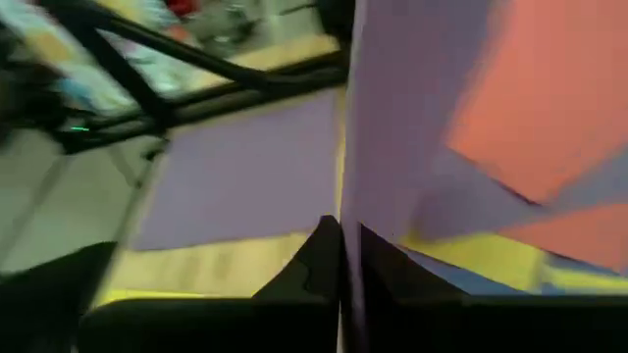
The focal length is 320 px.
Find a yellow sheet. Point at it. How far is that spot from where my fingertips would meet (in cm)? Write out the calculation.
Where the fingertips would meet: pixel (342, 232), depth ≈ 10.9 cm
Yellow sheet: pixel (504, 260), depth ≈ 28.0 cm
Ahead = object depth - fingertip depth = 28.0 - 10.9 = 17.1 cm
Right of the fingertips ≈ 16.1 cm
Down from the fingertips ≈ 5.5 cm
Distance = √(ahead² + right² + down²) = √(17.1² + 16.1² + 5.5²) = 24.1 cm
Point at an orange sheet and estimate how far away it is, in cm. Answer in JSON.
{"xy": [542, 123], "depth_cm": 34.4}
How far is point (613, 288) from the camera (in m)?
0.243
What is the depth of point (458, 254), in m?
0.296
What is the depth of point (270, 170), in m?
0.450
